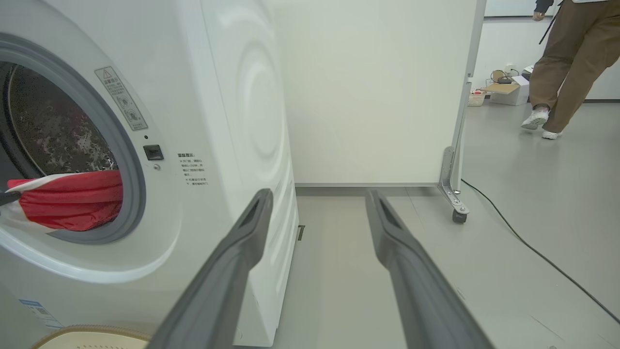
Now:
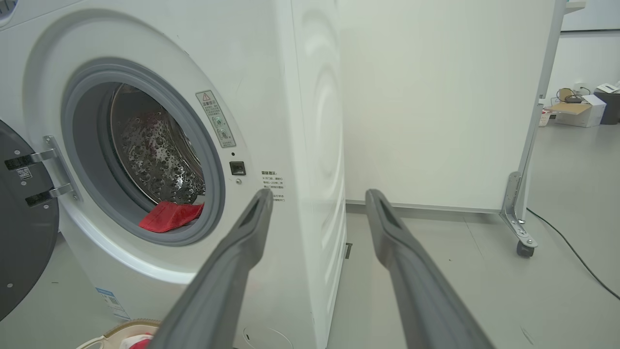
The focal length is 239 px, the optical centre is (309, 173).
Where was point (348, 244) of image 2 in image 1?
[301, 226]
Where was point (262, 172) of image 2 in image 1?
[179, 155]
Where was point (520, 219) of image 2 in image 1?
[456, 190]
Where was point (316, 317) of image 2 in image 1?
[259, 300]
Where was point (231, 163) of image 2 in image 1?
[146, 147]
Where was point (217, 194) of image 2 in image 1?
[135, 182]
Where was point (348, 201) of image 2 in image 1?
[297, 185]
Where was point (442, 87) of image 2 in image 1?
[381, 67]
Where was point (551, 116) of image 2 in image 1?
[486, 96]
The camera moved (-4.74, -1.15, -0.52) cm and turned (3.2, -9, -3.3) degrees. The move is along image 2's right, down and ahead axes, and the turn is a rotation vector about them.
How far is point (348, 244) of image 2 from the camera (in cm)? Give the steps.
Match in image 1: (301, 226)
Lens distortion: small
Corrected for the turn = (301, 226) rotated by (-3.2, 9, 3.3) degrees = (335, 241)
Parallax in x = 335 - 348 = -13 px
Pixels from centre = 335 - 309 = 26 px
Depth = (focal length * move right - pixels from centre * move ahead) / parallax = (239 * (-4.74) - 26 * (-0.52)) / (-13) = (-1132.86 - (-13.52)) / (-13) = -1119.34 / (-13) = 86.1 cm
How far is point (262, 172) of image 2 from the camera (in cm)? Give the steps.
Match in image 1: (179, 155)
Lens distortion: small
Corrected for the turn = (179, 155) rotated by (-3.2, 9, 3.3) degrees = (225, 163)
Parallax in x = 225 - 262 = -37 px
Pixels from centre = 225 - 309 = -84 px
Depth = (focal length * move right - pixels from centre * move ahead) / parallax = (239 * (-4.74) - (-84) * (-0.52)) / (-37) = (-1132.86 - 43.68) / (-37) = -1176.54 / (-37) = 31.8 cm
